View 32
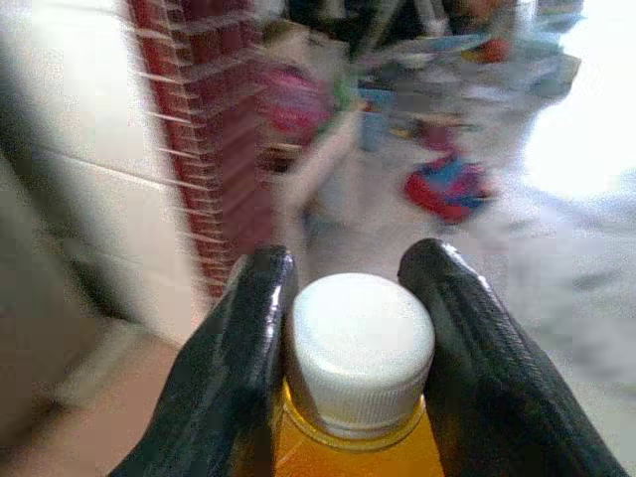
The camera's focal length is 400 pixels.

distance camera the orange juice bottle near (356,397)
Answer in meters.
0.064 metres.
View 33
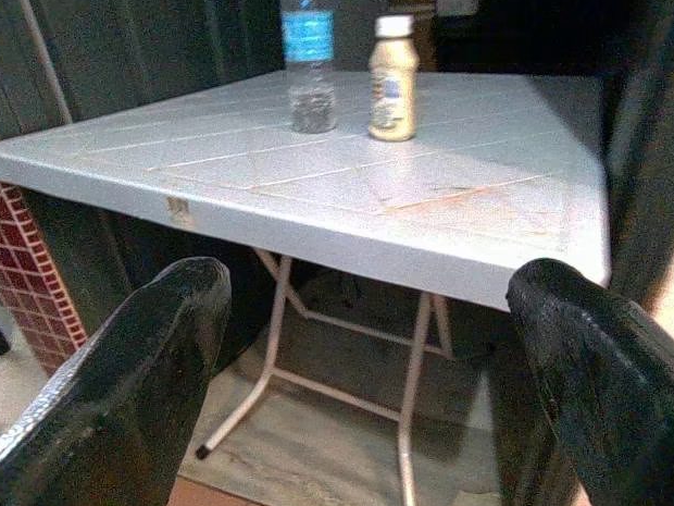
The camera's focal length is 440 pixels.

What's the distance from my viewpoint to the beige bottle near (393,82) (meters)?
0.487 metres.
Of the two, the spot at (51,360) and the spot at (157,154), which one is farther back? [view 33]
The spot at (51,360).
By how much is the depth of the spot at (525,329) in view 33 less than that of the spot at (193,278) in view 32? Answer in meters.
0.668 metres.
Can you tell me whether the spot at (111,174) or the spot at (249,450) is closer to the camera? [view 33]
The spot at (111,174).
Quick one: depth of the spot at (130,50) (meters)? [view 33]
0.747 metres.
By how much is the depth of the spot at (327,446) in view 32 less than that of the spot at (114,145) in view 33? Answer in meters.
0.457 metres.
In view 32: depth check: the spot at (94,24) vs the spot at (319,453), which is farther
The spot at (94,24).
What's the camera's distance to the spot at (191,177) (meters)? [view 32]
0.570 metres.
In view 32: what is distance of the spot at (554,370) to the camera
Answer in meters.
0.061 metres.
